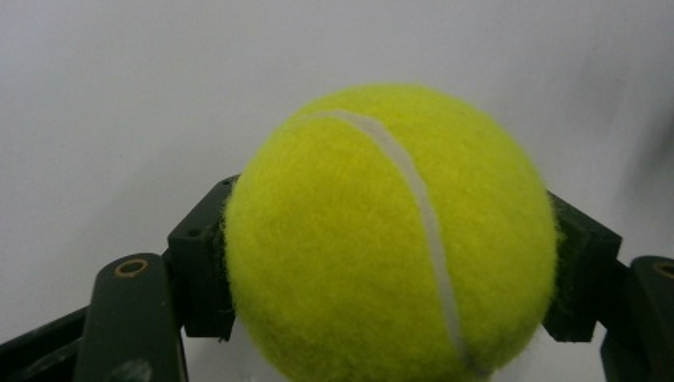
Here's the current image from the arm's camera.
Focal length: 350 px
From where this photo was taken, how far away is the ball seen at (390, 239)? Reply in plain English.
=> That's 41 mm.
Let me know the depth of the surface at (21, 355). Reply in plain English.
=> Roughly 58 mm from the viewpoint.
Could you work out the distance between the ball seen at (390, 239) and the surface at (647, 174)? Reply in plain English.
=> 211 mm or so.
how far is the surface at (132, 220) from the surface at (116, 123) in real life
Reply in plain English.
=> Best guess: 41 mm.
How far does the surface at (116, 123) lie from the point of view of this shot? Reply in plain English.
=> 138 mm.
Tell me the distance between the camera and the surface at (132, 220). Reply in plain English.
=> Looks like 129 mm.
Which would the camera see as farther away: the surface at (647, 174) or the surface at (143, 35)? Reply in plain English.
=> The surface at (647, 174) is further away.
